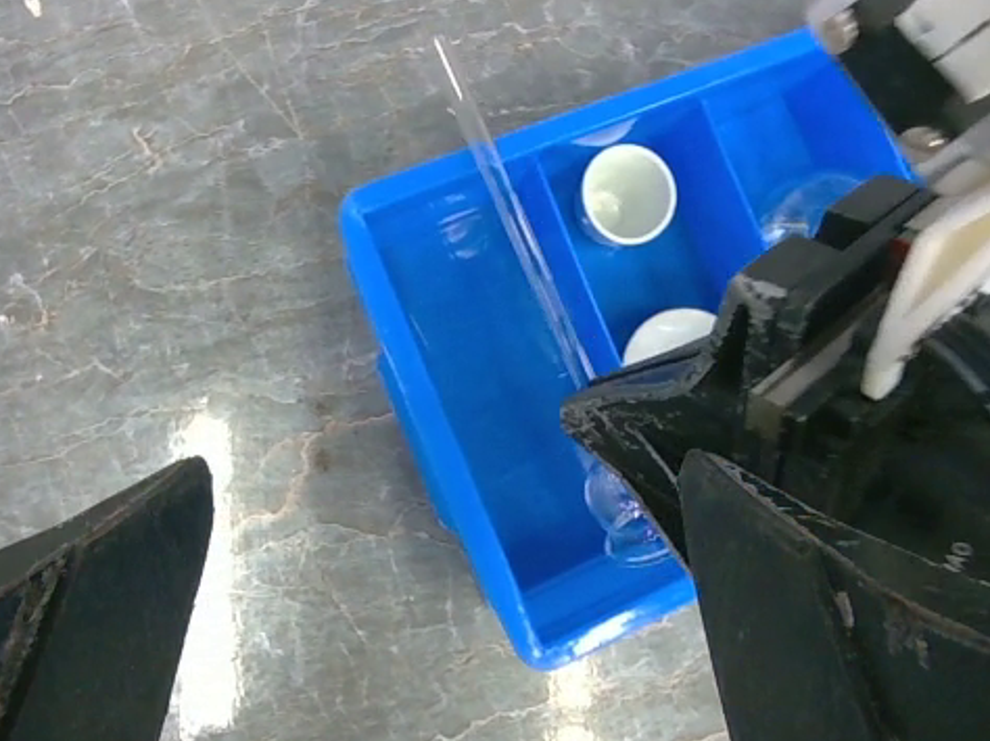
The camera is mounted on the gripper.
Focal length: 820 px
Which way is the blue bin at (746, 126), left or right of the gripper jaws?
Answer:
right
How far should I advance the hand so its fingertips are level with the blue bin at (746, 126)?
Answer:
29.0 centimeters
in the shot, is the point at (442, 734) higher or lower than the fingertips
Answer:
lower
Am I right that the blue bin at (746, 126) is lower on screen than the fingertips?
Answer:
no
